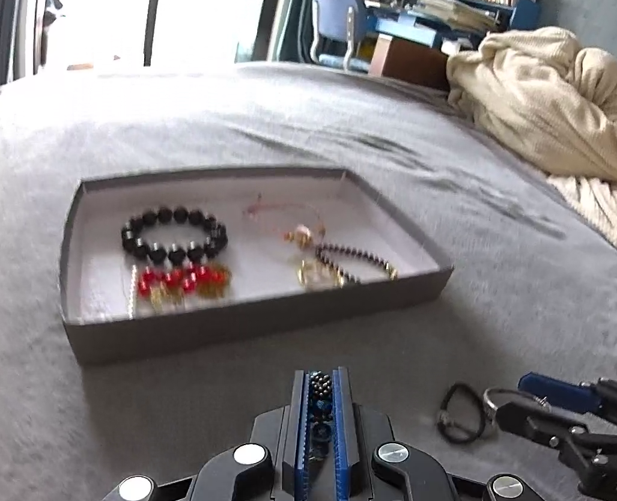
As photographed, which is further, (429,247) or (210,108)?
(210,108)

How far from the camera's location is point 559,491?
0.159m

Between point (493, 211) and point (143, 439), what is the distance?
21.57 inches

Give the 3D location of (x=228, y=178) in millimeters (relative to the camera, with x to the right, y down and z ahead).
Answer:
(-81, -73, 365)

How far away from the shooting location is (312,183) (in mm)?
411

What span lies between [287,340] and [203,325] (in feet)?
0.193

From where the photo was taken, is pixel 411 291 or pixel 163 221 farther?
pixel 163 221

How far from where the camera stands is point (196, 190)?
35.3cm

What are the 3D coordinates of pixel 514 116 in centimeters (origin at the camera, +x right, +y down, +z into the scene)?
(59.8, -41.3, 92.4)

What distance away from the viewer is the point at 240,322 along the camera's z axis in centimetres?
21.4

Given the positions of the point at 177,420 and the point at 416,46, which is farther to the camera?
the point at 416,46

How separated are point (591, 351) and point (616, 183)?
75.8 cm

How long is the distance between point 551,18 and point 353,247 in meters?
1.765

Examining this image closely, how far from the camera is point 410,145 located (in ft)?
2.308

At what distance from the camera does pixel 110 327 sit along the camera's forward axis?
173 mm

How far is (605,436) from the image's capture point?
0.122m

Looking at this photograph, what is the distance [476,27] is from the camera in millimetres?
1197

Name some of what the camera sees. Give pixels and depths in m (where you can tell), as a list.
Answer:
- grey tray [258, 315]: 0.218 m
- cream blanket [552, 105]: 0.806 m
- black bead bracelet [175, 235]
- red bead bracelet [179, 281]
